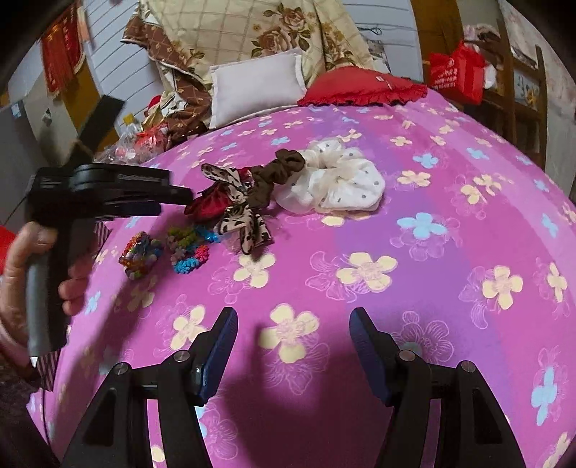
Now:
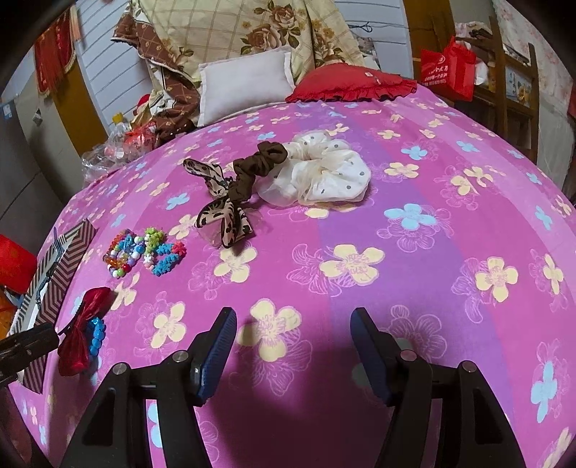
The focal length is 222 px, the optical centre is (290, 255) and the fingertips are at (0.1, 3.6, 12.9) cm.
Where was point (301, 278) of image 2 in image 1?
[318, 284]
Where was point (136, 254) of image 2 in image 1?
[153, 257]
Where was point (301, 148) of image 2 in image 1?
[317, 156]
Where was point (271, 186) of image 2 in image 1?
[290, 194]
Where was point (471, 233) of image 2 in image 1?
[479, 242]
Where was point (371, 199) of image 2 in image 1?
[384, 208]
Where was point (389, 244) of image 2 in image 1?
[401, 253]
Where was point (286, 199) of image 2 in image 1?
[304, 206]
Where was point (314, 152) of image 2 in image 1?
[330, 160]
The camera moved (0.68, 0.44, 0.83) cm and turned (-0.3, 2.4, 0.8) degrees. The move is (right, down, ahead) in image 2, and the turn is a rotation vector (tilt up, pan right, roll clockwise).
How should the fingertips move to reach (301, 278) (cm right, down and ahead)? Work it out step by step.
Same point in image 1: (318, 284)
Lens distortion: small
With the camera's turn undone = (318, 284) rotated by (0.3, -2.4, -0.8) degrees = (309, 282)
Parallax in x = 309 - 301 = 8 px, too small to triangulate
Depth by eye: about 15.3 cm
Right of the camera = (x - centre x) * depth / focal length = (301 - 290) * 15.3 / 222 = 0.8 cm
Down from the camera = (y - centre y) * depth / focal length = (278 - 255) * 15.3 / 222 = 1.6 cm
Offset = (right, down, depth) - fingertips = (0.8, 1.6, 15.3) - (0.1, 3.6, 12.9) = (0.7, -2.0, 2.4) cm
Between the fingers? no
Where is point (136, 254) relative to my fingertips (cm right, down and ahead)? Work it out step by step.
Same point in image 1: (153, 257)
Lens distortion: too large to triangulate
Depth by eye: about 20.8 cm
Right of the camera: about -17.4 cm
Down from the camera: about -0.1 cm
Offset = (right, down, depth) - fingertips = (-17.4, -0.1, 20.8) - (0.1, 3.6, 12.9) = (-17.5, -3.7, 7.9) cm
Between the fingers? no
